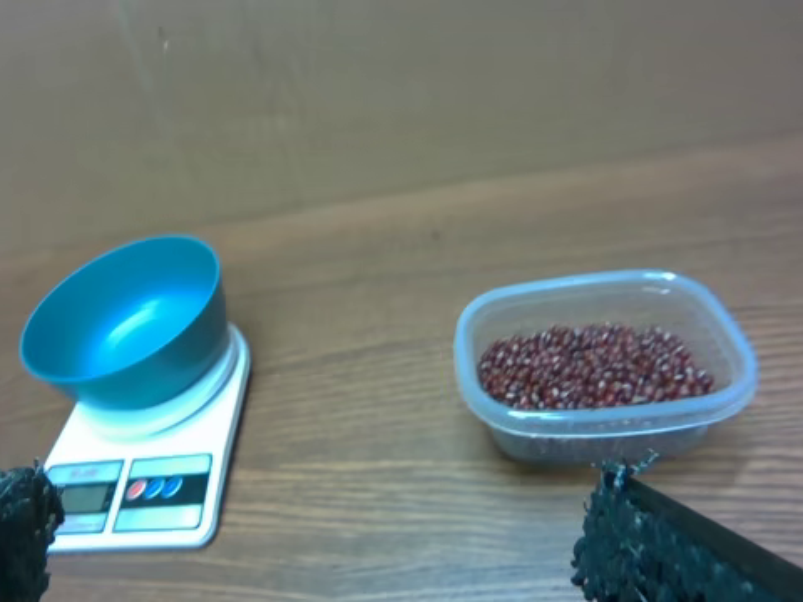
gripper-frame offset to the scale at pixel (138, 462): 5.7 inches to the left, 8.3 inches down, 9.7 inches forward.
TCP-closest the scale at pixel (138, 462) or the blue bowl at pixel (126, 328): The scale.
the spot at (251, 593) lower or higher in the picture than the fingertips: Lower.
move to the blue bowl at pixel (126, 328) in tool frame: 7.4 inches to the left, 6.3 inches down, 14.5 inches forward.
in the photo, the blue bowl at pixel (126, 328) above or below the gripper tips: Above.
